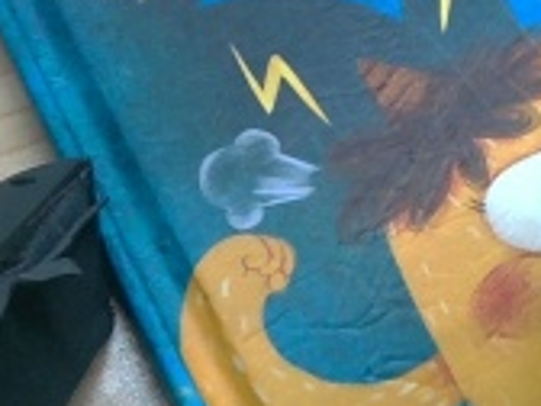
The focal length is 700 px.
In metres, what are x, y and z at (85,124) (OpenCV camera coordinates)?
(-0.026, -0.011, 0.101)

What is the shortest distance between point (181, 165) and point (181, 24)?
1.00 inches

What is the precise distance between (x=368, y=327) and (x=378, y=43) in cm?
4.9

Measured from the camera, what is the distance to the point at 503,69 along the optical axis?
0.382ft

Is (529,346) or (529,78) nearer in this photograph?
(529,346)

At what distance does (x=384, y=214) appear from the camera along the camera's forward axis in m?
0.100

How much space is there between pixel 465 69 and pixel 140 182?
0.057m

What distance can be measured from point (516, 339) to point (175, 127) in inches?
2.24

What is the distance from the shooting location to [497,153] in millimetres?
108

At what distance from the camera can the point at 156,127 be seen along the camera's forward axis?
10.2 centimetres

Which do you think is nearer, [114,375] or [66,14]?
[114,375]

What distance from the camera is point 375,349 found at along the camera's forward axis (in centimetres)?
9.1

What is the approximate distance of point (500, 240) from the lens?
0.101 metres

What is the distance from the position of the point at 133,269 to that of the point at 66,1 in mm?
46

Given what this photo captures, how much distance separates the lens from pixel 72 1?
0.362ft

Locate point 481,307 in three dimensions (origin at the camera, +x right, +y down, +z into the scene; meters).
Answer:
(0.030, 0.015, 0.096)

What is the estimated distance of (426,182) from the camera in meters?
0.104

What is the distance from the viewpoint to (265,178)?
0.100 metres

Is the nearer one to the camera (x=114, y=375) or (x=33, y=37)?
(x=114, y=375)

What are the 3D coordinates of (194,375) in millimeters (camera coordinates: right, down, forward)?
(-9, 21, 86)
